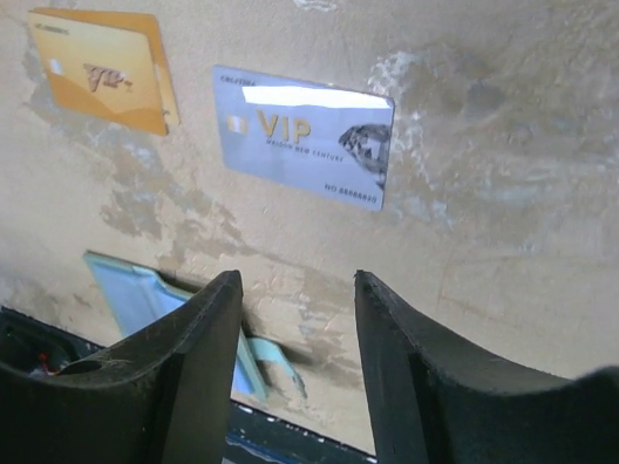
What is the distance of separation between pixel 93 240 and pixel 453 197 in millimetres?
279

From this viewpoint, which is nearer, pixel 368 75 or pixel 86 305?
pixel 368 75

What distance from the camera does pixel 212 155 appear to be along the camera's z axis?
0.23 m

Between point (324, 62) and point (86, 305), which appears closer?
point (324, 62)

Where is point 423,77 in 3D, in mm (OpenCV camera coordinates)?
(41, -55, 164)

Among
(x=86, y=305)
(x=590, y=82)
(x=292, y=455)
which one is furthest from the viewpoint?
(x=86, y=305)

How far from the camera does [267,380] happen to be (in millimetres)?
351

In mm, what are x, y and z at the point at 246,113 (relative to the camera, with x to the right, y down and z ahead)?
(-29, -54, 209)

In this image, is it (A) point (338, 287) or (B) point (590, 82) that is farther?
(A) point (338, 287)

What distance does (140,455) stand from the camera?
0.06 m

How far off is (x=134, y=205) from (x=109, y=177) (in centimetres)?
2.3

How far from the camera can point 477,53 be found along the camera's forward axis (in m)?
0.15

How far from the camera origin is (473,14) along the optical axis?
14.5 centimetres

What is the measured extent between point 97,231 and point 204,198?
0.422 feet

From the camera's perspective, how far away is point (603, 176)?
15.6 centimetres

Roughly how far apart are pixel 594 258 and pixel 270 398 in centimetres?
26.9

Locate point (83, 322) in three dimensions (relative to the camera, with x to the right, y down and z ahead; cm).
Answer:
(-23.0, 9.3, 46.4)

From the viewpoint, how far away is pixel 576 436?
0.124 feet

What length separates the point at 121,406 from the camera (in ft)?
0.17

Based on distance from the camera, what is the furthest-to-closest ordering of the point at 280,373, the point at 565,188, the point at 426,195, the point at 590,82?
the point at 280,373 > the point at 426,195 > the point at 565,188 > the point at 590,82

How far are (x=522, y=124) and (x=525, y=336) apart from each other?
0.340ft

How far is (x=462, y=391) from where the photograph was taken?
5.7cm

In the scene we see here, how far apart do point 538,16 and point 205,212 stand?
190 millimetres
